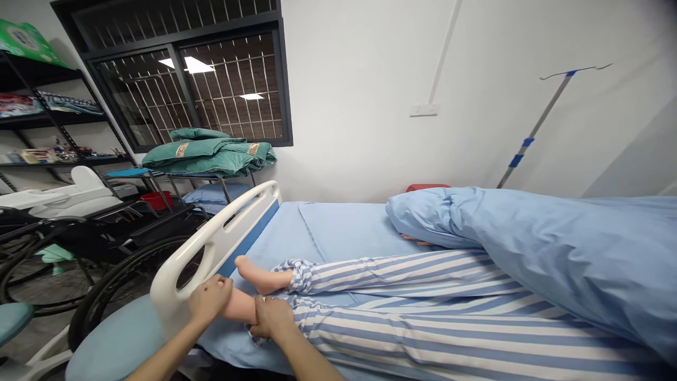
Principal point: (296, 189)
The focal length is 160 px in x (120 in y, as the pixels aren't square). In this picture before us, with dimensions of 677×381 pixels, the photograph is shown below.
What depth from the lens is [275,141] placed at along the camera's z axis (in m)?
1.483

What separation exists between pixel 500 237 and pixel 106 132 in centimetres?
295.2

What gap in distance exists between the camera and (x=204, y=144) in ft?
3.684

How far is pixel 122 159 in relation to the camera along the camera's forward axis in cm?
190.9

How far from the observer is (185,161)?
1.219 meters

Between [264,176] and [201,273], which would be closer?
[201,273]

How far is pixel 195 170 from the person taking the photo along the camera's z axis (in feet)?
3.985

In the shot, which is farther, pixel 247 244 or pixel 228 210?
pixel 247 244

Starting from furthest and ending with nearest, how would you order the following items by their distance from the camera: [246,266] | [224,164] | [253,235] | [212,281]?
[224,164] > [253,235] > [246,266] > [212,281]

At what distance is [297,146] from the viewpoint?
5.286 ft

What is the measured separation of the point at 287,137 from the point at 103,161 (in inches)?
88.50

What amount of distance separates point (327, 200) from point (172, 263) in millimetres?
1386

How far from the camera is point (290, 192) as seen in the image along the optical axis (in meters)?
1.667

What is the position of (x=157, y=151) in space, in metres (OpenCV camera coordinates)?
(-1.033, -0.375, 1.220)

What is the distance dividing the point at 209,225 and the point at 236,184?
50.84 inches

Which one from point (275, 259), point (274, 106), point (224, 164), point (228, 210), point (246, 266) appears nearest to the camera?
point (246, 266)

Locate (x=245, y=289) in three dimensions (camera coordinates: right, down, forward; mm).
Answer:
(-171, 436, 546)

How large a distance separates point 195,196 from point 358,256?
1.520 m

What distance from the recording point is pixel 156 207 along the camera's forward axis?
1614mm

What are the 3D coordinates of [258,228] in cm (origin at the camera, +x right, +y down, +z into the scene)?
(-18.2, 24.2, 78.9)

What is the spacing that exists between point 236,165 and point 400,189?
1313 millimetres

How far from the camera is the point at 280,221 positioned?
0.911m

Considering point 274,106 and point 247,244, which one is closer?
point 247,244
